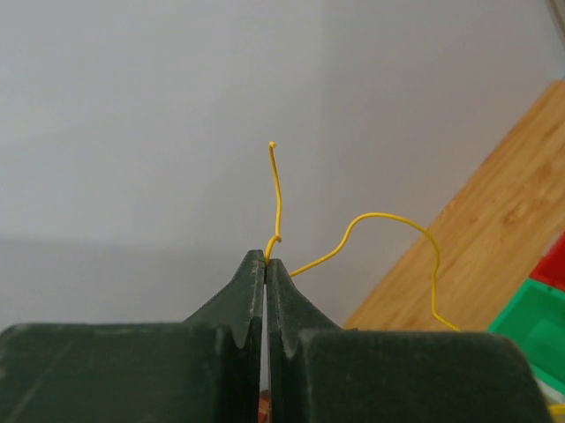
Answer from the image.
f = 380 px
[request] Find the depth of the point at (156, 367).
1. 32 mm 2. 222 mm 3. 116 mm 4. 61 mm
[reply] 1
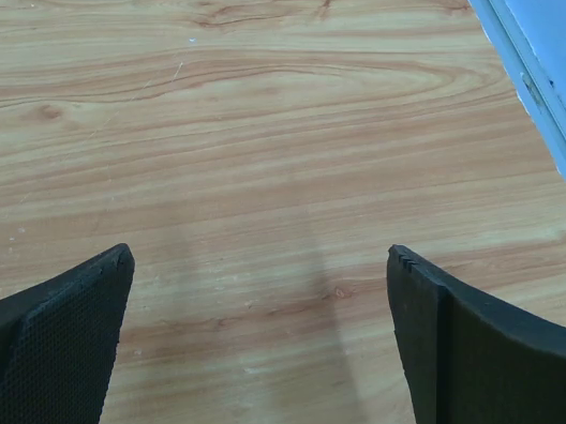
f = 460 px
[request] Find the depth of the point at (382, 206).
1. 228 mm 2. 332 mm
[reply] 1
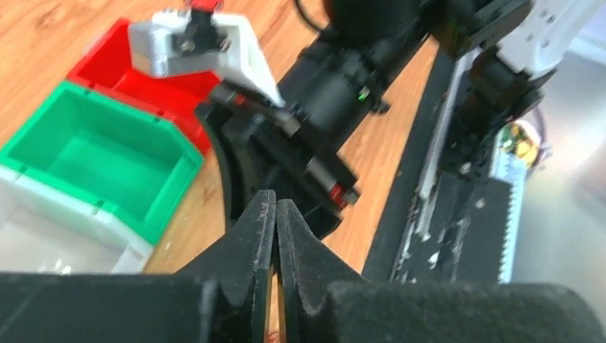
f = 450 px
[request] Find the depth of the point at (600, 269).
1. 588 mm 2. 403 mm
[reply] 1
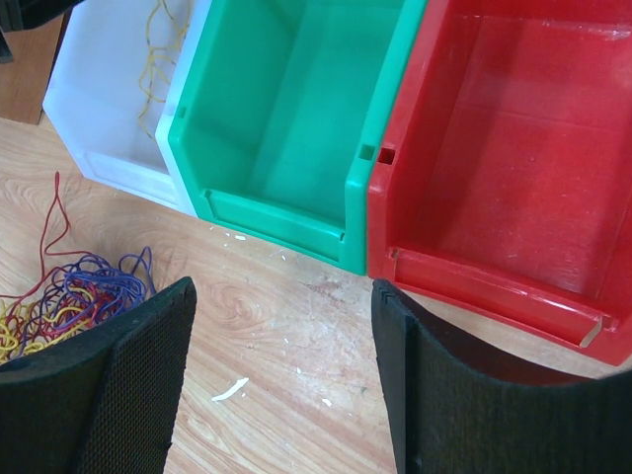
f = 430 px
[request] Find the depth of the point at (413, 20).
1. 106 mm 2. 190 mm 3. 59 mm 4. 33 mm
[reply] 2
